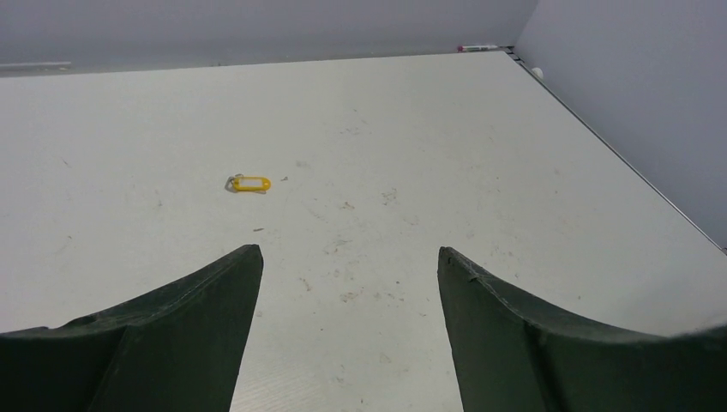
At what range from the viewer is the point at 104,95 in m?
0.546

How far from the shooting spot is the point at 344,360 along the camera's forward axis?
1.266 feet

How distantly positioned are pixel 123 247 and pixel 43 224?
0.304ft

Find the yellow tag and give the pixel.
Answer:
(250, 184)

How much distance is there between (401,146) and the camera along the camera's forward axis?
24.24 inches

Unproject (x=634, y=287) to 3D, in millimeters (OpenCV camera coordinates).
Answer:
(395, 112, 530)

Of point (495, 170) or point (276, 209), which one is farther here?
point (495, 170)

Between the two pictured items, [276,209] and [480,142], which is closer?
[276,209]

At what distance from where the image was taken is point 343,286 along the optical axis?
438mm

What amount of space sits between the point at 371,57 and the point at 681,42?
1.861ft

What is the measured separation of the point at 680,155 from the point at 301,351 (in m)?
0.781

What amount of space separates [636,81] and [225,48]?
80.4cm

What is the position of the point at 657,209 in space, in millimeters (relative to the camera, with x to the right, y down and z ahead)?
(530, -1, 654)

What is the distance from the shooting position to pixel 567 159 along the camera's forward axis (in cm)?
69.2

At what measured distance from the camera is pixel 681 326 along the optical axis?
0.506 metres

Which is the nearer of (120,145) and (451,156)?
(120,145)

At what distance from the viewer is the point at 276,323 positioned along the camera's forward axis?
39.6 cm

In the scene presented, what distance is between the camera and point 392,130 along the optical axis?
0.636 meters
